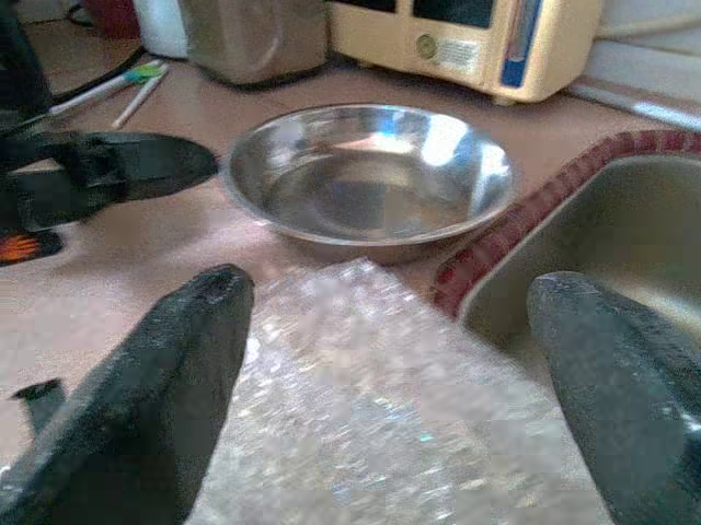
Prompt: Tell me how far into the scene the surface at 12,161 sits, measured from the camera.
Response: 16.6 centimeters

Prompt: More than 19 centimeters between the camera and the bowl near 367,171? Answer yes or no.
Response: Yes

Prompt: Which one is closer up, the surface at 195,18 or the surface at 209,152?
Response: The surface at 209,152

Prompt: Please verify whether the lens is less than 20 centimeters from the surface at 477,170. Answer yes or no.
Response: No

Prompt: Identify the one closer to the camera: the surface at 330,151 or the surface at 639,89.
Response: The surface at 330,151

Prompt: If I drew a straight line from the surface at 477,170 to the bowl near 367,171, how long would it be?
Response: 6.8 centimeters

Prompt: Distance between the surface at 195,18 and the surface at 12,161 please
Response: 28.2 centimeters

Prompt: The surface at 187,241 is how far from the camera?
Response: 23.7 centimeters

